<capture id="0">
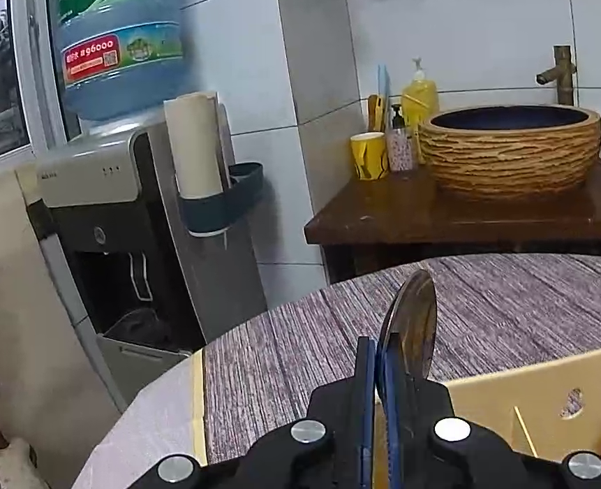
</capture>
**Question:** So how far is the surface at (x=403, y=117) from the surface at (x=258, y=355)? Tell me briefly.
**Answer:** That's roughly 78.2 centimeters.

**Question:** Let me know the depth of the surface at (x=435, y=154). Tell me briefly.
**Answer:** Close to 75.7 centimeters.

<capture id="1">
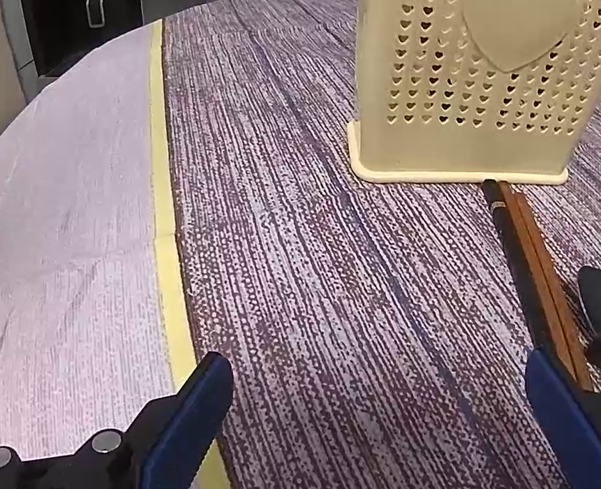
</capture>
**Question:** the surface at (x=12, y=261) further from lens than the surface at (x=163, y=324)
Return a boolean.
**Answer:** True

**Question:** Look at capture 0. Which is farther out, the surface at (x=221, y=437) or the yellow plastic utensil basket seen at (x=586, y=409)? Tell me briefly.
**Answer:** That would be the surface at (x=221, y=437).

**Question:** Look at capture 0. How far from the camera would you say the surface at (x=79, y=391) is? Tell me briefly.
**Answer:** It's 85.2 centimeters away.

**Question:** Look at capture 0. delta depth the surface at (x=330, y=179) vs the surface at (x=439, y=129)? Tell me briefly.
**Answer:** Around 21.4 centimeters deeper.

